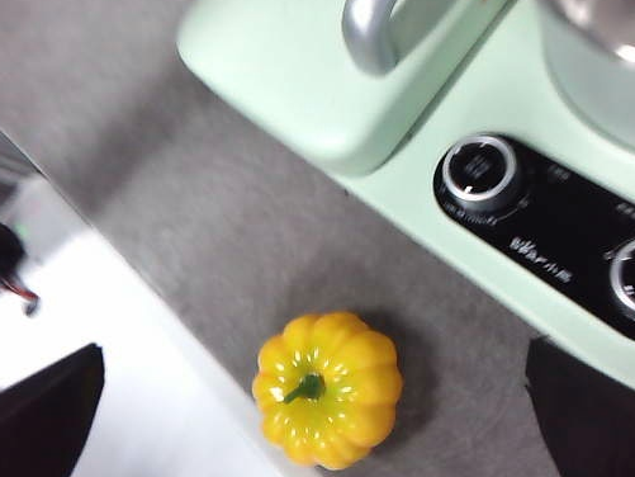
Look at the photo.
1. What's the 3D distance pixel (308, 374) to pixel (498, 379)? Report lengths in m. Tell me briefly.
Measured in 3D, the distance from pixel (308, 374) to pixel (498, 379) is 0.103m.
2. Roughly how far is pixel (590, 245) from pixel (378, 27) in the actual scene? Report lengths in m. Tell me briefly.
Straight-line distance, pixel (590, 245) to pixel (378, 27): 0.137m.
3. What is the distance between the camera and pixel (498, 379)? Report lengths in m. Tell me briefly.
The distance from the camera to pixel (498, 379) is 0.312m.
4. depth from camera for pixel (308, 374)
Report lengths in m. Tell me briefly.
Pixel (308, 374) is at a depth of 0.303m.
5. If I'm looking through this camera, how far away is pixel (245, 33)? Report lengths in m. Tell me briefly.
The distance from the camera to pixel (245, 33) is 0.335m.
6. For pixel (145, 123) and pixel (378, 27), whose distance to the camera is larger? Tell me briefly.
Of the two, pixel (145, 123) and pixel (378, 27), the farther is pixel (145, 123).
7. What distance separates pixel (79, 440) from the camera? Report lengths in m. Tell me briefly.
Seen from the camera, pixel (79, 440) lies at a depth of 0.113m.
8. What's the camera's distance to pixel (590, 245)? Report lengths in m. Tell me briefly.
From where the picture was taken, pixel (590, 245) is about 0.254m away.
